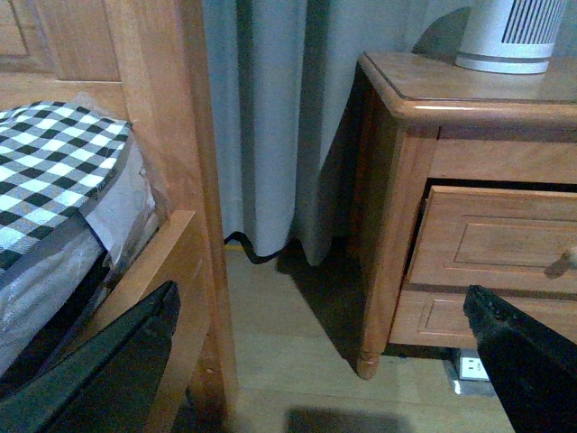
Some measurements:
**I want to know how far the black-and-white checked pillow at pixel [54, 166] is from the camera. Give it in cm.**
24.1

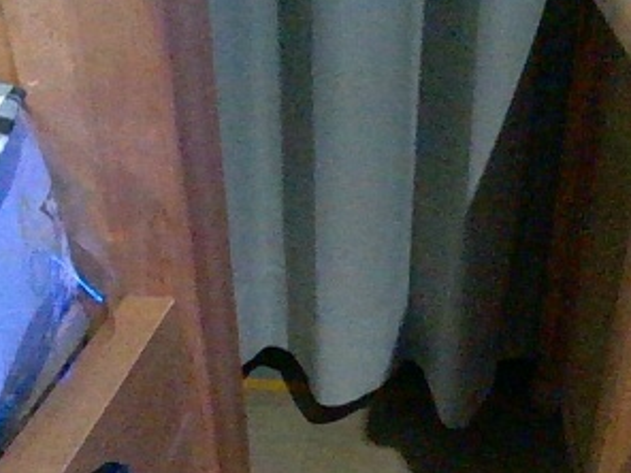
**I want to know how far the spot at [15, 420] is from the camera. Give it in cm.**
28.7

